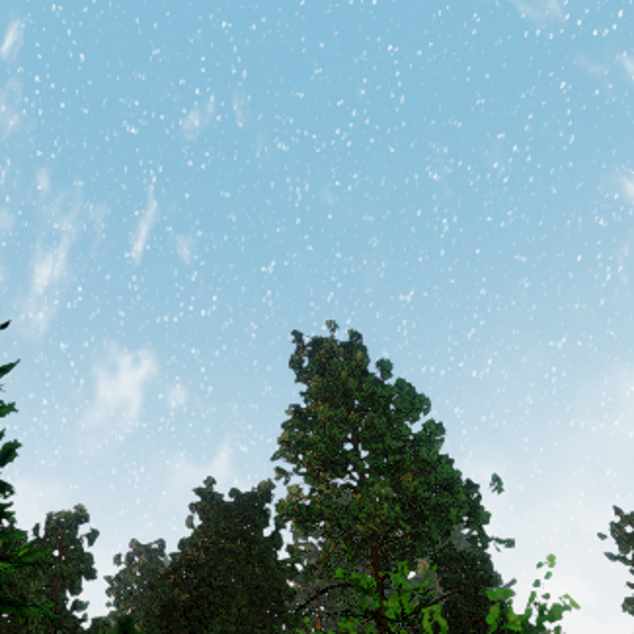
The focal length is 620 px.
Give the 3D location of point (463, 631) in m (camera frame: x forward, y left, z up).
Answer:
(52.19, -12.12, -26.55)

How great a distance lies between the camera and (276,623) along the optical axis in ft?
172

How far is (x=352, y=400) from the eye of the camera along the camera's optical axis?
62467 mm

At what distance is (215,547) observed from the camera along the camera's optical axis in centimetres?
5447

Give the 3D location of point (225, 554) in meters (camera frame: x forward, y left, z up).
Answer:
(53.49, 8.24, -21.59)

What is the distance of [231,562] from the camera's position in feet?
165

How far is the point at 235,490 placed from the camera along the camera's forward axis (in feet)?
202

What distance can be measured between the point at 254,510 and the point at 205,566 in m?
14.9

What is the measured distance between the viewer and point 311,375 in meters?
66.7

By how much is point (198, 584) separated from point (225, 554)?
28.7 ft

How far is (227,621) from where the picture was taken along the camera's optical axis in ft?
173

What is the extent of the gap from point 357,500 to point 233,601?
1332 centimetres

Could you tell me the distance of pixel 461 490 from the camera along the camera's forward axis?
49.1 m

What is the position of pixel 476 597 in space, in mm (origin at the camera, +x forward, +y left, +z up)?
(49396, -12347, -22268)

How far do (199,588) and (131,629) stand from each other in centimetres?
2415

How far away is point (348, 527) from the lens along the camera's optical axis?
2019 inches
